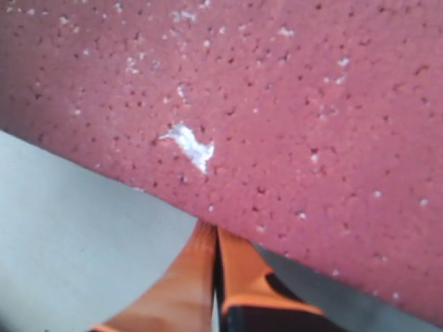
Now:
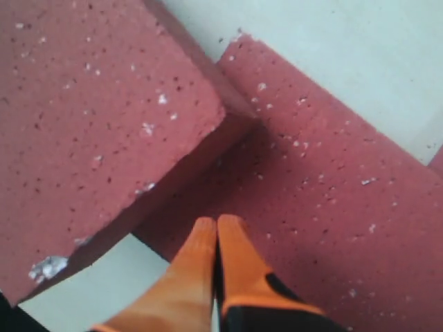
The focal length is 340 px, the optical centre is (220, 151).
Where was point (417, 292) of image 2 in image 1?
out of view
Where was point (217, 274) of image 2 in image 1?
on the gripper
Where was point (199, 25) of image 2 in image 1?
out of view
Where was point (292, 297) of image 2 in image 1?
on the gripper
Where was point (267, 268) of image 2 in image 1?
on the gripper
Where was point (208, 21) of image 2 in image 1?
out of view
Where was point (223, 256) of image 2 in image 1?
on the gripper
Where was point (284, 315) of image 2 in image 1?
on the gripper
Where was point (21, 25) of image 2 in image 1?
out of view
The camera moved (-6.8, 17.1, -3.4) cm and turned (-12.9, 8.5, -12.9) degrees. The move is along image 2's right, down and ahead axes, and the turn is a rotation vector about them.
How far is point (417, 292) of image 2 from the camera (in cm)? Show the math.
Match in image 1: out of view, so can't triangulate
Depth by eye ≈ 16.8 cm
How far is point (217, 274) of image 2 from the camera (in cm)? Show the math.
Match in image 1: it moves with the camera, so can't triangulate
Depth by eye ≈ 10.0 cm
